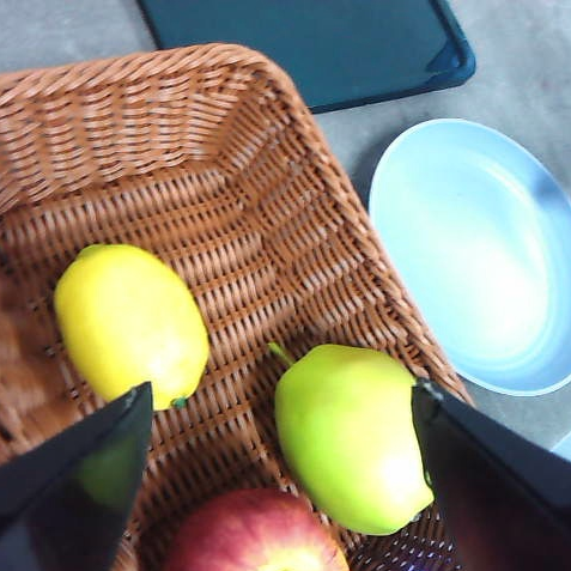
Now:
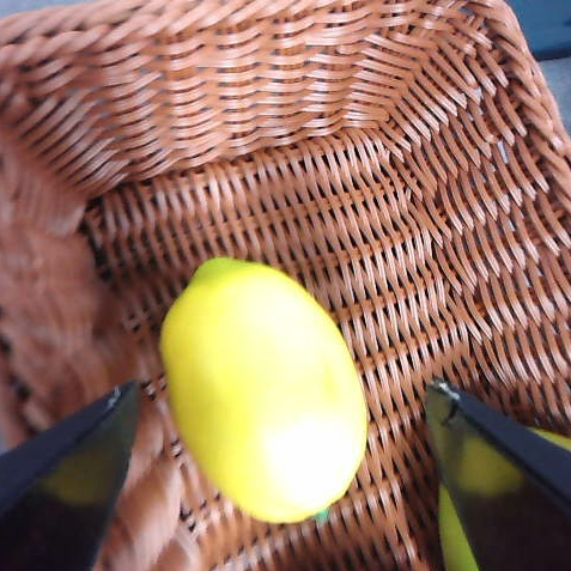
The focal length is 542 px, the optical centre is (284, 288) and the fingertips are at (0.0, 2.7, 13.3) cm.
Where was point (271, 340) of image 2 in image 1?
[133, 288]
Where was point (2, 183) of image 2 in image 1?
out of view
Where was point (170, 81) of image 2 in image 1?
[48, 128]
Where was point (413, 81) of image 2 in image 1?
[230, 125]
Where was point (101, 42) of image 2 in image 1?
out of view
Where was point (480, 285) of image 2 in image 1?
[295, 261]
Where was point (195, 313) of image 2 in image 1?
[77, 276]
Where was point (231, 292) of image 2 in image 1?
[102, 261]
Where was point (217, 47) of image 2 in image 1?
[80, 103]
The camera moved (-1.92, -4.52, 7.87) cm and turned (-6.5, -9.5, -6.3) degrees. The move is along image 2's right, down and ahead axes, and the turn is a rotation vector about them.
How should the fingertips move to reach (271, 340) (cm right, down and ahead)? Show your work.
In image 1: (133, 288)
Lens distortion: small
Corrected for the turn = (133, 288) rotated by (6.5, 9.5, 6.3) degrees = (230, 216)
Shift in y = 216 - 340 = -124 px
Pixels from centre = 216 - 288 = -72 px
Depth = (focal length * move down - pixels from centre * move ahead) / shift = (542 * (-4.52) - (-72) * 7.87) / (-124) = (-2449.84 - (-566.64)) / (-124) = -1883.2 / (-124) = 15.2 cm
Right of the camera = (x - centre x) * depth / focal length = (271 - 284) * 15.2 / 542 = -0.4 cm
Down from the camera = (y - centre y) * depth / focal length = (340 - 288) * 15.2 / 542 = 1.5 cm
Offset = (right, down, depth) - fingertips = (-0.4, 1.5, 15.2) - (0.0, 2.7, 13.3) = (-0.4, -1.2, 1.9) cm
Would the fingertips close on that exact spot? no
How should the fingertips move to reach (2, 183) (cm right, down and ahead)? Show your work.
In image 1: out of view, so can't triangulate
Depth ~ 14.8 cm
Right of the camera = (x - centre x) * depth / focal length = (2 - 284) * 14.8 / 542 = -7.7 cm
Down from the camera = (y - centre y) * depth / focal length = (183 - 288) * 14.8 / 542 = -2.9 cm
Offset = (right, down, depth) - fingertips = (-7.7, -2.9, 14.8) - (0.0, 2.7, 13.3) = (-7.7, -5.6, 1.5) cm
Would the fingertips close on that exact spot? no
